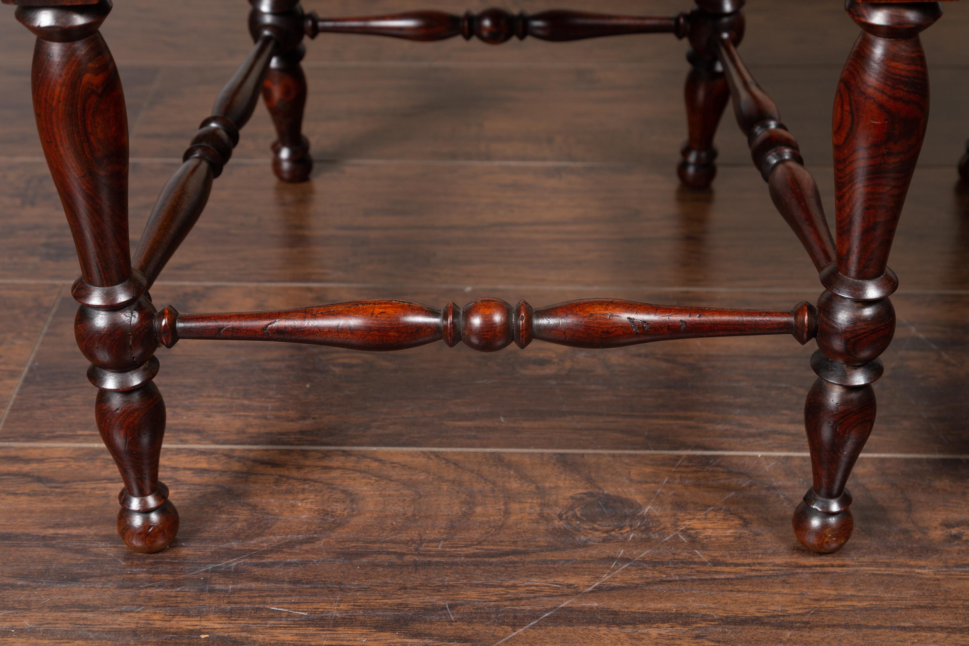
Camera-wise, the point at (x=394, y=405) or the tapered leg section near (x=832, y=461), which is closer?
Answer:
the tapered leg section near (x=832, y=461)
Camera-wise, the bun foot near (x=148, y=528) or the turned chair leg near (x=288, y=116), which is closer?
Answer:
the bun foot
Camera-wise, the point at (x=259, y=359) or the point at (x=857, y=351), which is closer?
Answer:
the point at (x=857, y=351)
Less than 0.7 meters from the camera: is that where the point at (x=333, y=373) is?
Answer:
no
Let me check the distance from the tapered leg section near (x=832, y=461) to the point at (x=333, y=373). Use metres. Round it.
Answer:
around 0.37 meters
